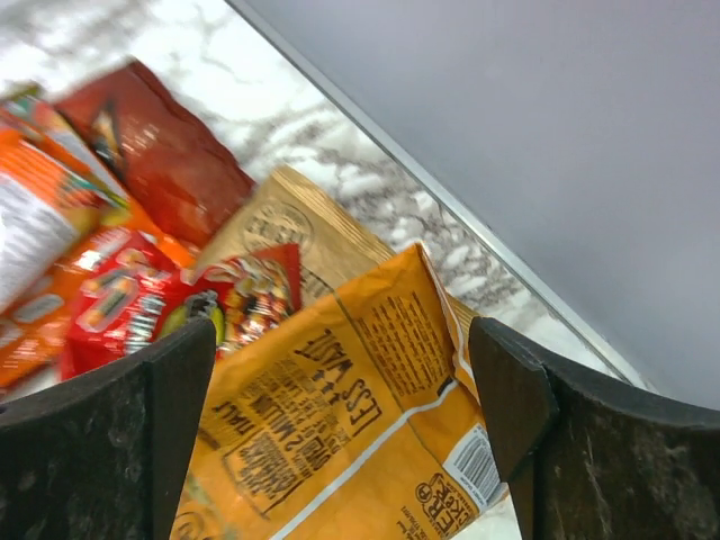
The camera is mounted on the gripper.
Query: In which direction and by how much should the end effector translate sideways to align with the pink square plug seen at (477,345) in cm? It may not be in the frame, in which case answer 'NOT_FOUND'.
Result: NOT_FOUND
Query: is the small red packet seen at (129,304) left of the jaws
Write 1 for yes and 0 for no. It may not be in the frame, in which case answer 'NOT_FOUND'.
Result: 1.
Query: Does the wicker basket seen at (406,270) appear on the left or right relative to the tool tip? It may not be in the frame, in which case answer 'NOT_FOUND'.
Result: NOT_FOUND
